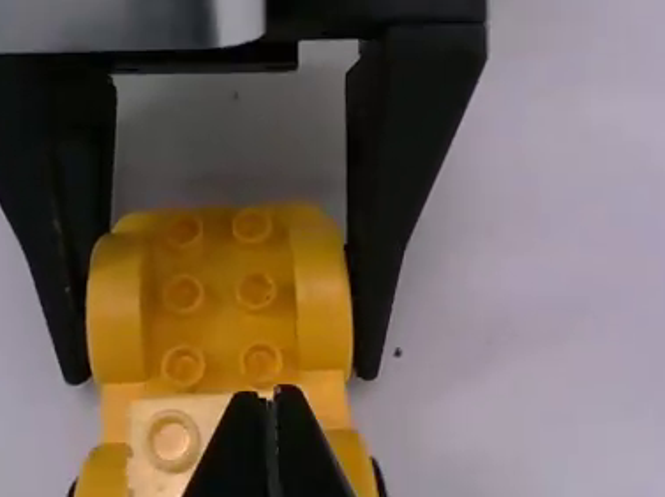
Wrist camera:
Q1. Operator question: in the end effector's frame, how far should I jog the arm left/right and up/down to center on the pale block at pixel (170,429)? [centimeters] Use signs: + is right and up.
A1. [-1.9, -3.3]

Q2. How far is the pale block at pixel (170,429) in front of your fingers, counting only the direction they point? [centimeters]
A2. 3.1

